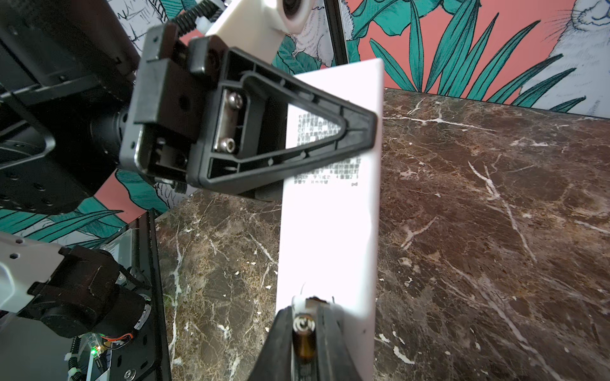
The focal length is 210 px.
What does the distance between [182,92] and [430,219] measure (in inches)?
13.10

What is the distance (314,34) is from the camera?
650mm

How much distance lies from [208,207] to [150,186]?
20.2 centimetres

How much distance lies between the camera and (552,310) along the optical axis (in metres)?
0.211

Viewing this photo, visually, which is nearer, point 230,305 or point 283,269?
point 283,269

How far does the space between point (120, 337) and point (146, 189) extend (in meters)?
0.364

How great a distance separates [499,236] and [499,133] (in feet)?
0.683

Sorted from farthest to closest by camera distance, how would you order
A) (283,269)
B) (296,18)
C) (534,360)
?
(534,360)
(296,18)
(283,269)

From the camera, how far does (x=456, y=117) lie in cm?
43.6

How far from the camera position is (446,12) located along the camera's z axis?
0.444 metres

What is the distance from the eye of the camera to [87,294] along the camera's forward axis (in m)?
0.270

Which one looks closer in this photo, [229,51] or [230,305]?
[229,51]

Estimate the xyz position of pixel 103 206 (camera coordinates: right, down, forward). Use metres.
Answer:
(-0.503, 0.022, 0.538)

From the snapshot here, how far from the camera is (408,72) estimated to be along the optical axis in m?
0.575

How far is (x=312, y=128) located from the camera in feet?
0.350

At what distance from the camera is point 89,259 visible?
11.33 inches

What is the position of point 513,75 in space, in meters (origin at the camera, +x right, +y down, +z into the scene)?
(0.408, -0.222, 0.413)
